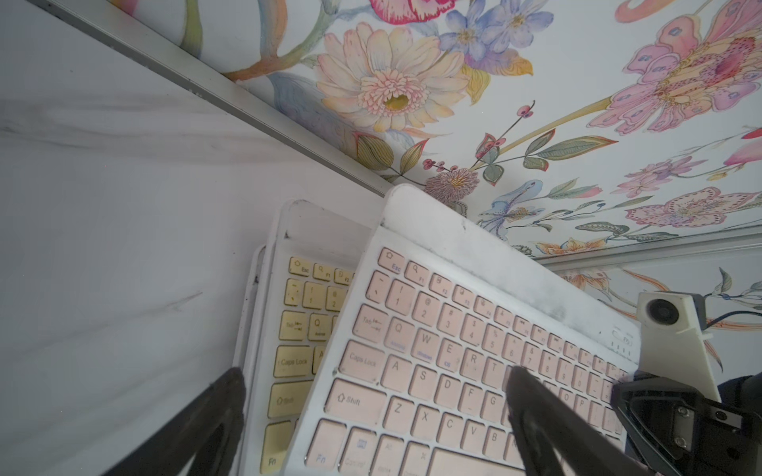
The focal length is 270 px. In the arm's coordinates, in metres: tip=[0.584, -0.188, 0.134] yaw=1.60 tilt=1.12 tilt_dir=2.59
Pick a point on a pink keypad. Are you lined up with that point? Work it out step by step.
Pink keypad: at (453, 350)
Where the gripper would land if lowered straight down: (328, 377)
Offset right in the image ≈ 0.060 m
Offset up in the image ≈ 0.009 m
Image right, in the arm's axes = (cos(yaw), sin(yaw)) = (cos(1.60), sin(1.60)) = (-0.029, 1.000)
Image up, in the arm's axes = (-sin(yaw), cos(yaw)) = (-1.000, -0.029)
Move = offset right * image right + offset up * image up = 0.060 * (-0.029, 1.000) + 0.009 * (-1.000, -0.029) = (-0.011, 0.060) m
Goal = tip + move = (0.584, -0.188) + (-0.011, 0.060) = (0.573, -0.128) m
Length of the move = sqrt((-0.011)^2 + 0.060^2) = 0.061 m
Lined up (within 0.02 m)? 0.061 >= 0.02, so no
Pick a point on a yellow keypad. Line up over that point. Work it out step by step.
Yellow keypad: at (301, 329)
Where the gripper would land if lowered straight down: (328, 377)
Offset right in the image ≈ 0.011 m, after correcting for the viewing angle (in raw pixels, the point is left of the landing spot)
Offset up in the image ≈ 0.020 m
Image right, in the arm's axes = (cos(yaw), sin(yaw)) = (cos(1.60), sin(1.60)) = (-0.029, 1.000)
Image up, in the arm's axes = (-sin(yaw), cos(yaw)) = (-1.000, -0.029)
Move = offset right * image right + offset up * image up = 0.011 * (-0.029, 1.000) + 0.020 * (-1.000, -0.029) = (-0.020, 0.010) m
Goal = tip + move = (0.584, -0.188) + (-0.020, 0.010) = (0.564, -0.178) m
Length of the move = sqrt((-0.020)^2 + 0.010^2) = 0.022 m
Lined up to begin with (within 0.02 m)? 0.022 >= 0.02, so no
